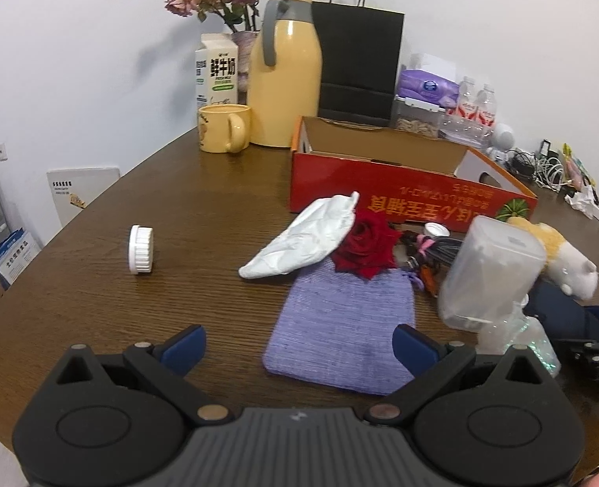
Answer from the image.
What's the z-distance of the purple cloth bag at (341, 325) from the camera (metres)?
0.20 metres
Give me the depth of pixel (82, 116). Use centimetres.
73 centimetres
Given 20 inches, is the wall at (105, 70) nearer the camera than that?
No
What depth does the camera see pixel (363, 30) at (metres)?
0.50 metres
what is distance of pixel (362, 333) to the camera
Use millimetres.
193 millimetres
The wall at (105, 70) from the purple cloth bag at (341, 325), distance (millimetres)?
979 millimetres
